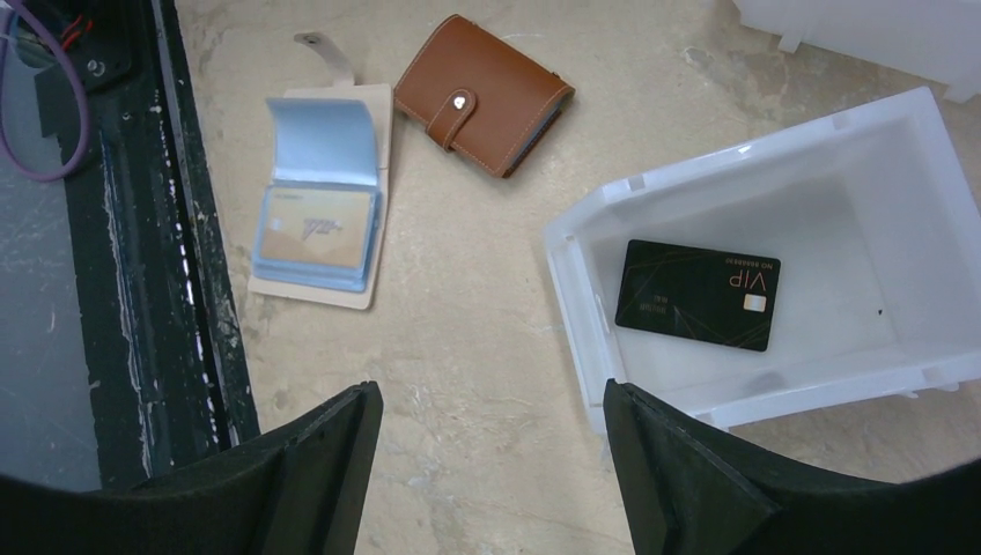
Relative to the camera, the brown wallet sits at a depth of 32.5 cm.
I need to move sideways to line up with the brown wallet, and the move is 0.7 cm left.
